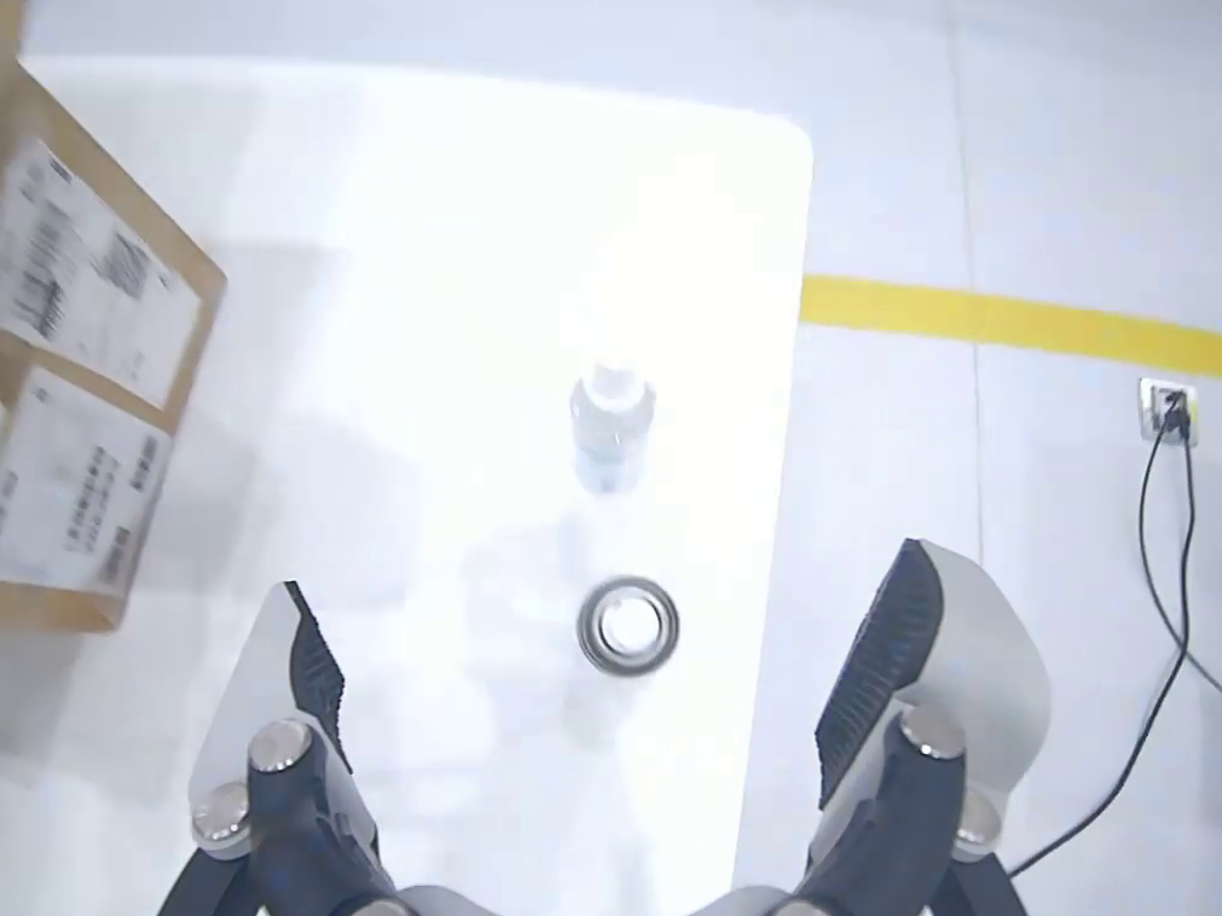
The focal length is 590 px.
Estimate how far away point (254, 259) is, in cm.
37.1
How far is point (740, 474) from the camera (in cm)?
35.0
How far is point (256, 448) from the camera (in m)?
0.35
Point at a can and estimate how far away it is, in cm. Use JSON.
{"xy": [630, 621], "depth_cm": 33.4}
